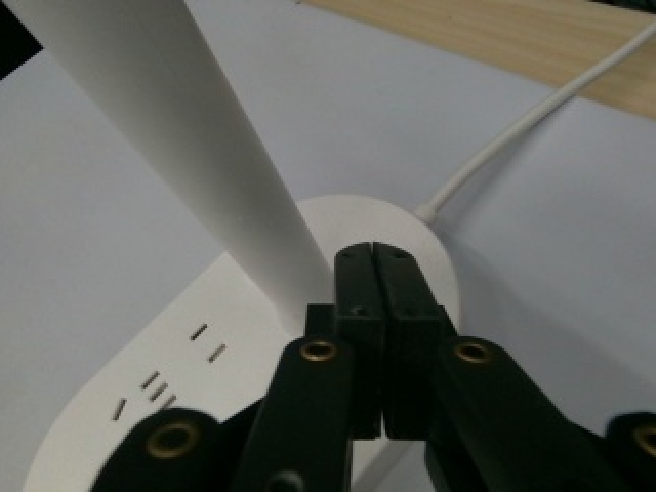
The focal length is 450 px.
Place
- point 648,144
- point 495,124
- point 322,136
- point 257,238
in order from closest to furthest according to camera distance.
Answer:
1. point 257,238
2. point 648,144
3. point 495,124
4. point 322,136

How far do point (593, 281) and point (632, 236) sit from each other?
0.025m

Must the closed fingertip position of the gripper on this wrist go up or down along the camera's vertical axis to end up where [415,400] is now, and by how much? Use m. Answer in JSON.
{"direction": "down", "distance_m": 0.019}

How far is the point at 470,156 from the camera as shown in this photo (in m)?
0.210

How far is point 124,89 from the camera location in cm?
7.0

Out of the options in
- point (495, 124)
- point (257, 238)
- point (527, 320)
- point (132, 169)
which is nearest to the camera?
point (257, 238)

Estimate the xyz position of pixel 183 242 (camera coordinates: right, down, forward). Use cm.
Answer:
(-7.6, -0.2, 23.3)

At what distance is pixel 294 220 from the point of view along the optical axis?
0.349 ft

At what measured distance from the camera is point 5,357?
0.744 ft

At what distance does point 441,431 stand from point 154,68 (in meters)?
0.073

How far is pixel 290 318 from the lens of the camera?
135 mm

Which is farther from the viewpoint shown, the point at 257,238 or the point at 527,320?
the point at 527,320

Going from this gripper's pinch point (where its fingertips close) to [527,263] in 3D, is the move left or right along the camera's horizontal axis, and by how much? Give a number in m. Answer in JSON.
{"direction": "right", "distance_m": 0.071}

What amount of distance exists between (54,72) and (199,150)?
0.377 meters

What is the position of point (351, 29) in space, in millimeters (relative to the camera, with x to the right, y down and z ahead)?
(15, -139, 286)

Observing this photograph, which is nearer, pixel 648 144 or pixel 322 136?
pixel 648 144

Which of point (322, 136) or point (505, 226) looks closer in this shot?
point (505, 226)

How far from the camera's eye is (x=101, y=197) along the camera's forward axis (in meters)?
0.270

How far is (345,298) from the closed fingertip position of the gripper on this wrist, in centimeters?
2.9

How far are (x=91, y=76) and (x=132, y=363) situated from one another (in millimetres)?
127

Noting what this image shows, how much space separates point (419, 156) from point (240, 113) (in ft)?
0.481

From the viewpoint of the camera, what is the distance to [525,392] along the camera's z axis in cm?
6.1

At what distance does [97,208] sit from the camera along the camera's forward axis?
26.7cm

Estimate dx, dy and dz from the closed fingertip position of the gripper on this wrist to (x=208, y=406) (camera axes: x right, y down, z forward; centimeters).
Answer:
(-4.9, 4.6, 3.7)

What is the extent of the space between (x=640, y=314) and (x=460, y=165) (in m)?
0.095

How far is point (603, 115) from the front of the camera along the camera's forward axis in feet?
0.659

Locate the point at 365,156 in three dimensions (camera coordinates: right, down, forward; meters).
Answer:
(0.019, -0.045, 0.228)
